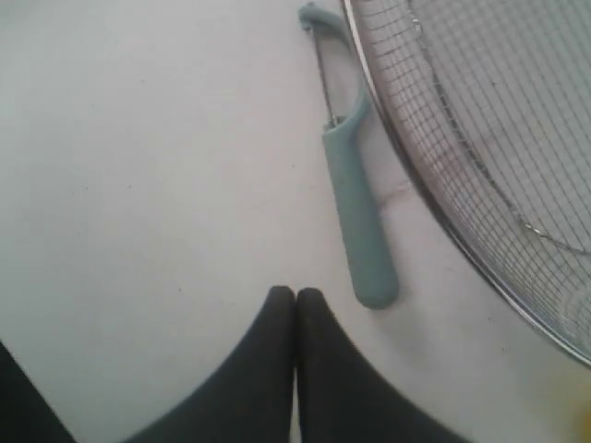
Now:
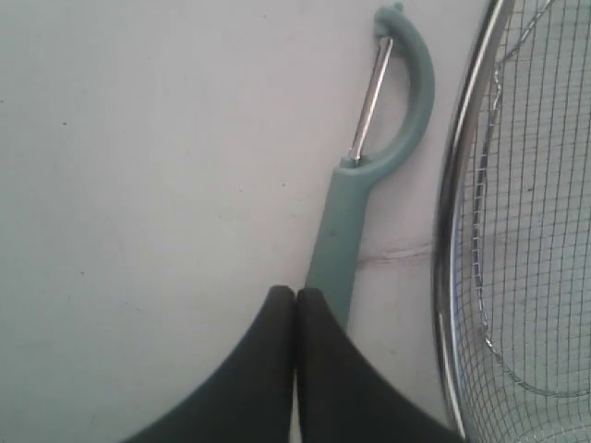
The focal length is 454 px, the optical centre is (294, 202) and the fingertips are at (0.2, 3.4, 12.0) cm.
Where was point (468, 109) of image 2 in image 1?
[362, 40]
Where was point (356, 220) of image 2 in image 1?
[354, 163]
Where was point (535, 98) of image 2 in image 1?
[450, 17]
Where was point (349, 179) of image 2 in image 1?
[333, 135]
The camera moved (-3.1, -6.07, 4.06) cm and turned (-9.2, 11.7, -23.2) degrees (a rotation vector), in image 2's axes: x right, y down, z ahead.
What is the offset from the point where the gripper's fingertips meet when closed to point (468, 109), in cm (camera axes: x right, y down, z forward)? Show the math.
Match in image 1: (362, 40)
Lens distortion: small
Corrected for the turn = (362, 40) rotated by (9.2, -11.7, 23.2) degrees = (348, -17)
Disparity in y = -17 - 109 = -126 px
Pixels from centre = -17 - 202 = -219 px
Depth = (focal length × move down - pixels from centre × move ahead) / disparity = (454 × (-6.07) - (-219) × 4.06) / (-126) = (-2755.78 - (-889.14)) / (-126) = -1866.64 / (-126) = 14.8 cm
Right of the camera = (x - centre x) × depth / focal length = (468 - 294) × 14.8 / 454 = 5.7 cm
Down from the camera = (y - centre y) × depth / focal length = (109 - 202) × 14.8 / 454 = -3.0 cm
From the fingertips = (right, down, depth) - fingertips = (5.7, -3.0, 14.8) - (0.2, 3.4, 12.0) = (5.5, -6.4, 2.8) cm
Would the fingertips close on that exact spot? no
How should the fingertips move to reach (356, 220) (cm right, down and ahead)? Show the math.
Match in image 1: (354, 163)
Lens distortion: small
Corrected for the turn = (354, 163) rotated by (9.2, -11.7, 23.2) degrees = (289, 99)
Disparity in y = 99 - 220 = -121 px
Pixels from centre = 99 - 202 = -103 px
Depth = (focal length × move down - pixels from centre × move ahead) / disparity = (454 × (-6.07) - (-103) × 4.06) / (-121) = (-2755.78 - (-418.18)) / (-121) = -2337.6 / (-121) = 19.3 cm
Right of the camera = (x - centre x) × depth / focal length = (356 - 294) × 19.3 / 454 = 2.6 cm
Down from the camera = (y - centre y) × depth / focal length = (220 - 202) × 19.3 / 454 = 0.8 cm
From the fingertips = (right, down, depth) - fingertips = (2.6, 0.8, 19.3) - (0.2, 3.4, 12.0) = (2.4, -2.6, 7.3) cm
Would the fingertips close on that exact spot? no
